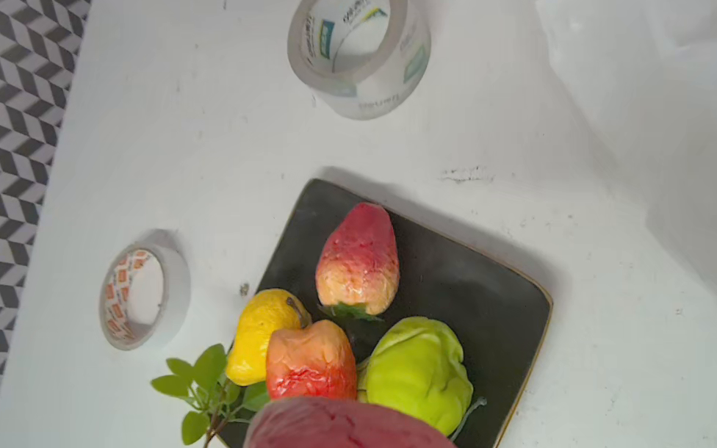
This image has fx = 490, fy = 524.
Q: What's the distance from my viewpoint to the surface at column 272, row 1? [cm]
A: 47.0 centimeters.
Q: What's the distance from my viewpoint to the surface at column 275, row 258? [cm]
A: 38.8 centimeters.
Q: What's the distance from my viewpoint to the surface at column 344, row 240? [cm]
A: 33.4 centimeters.
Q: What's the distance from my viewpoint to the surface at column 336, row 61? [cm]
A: 40.2 centimeters.
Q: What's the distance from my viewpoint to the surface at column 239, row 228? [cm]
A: 42.7 centimeters.
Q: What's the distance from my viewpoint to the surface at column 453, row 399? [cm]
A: 28.4 centimeters.
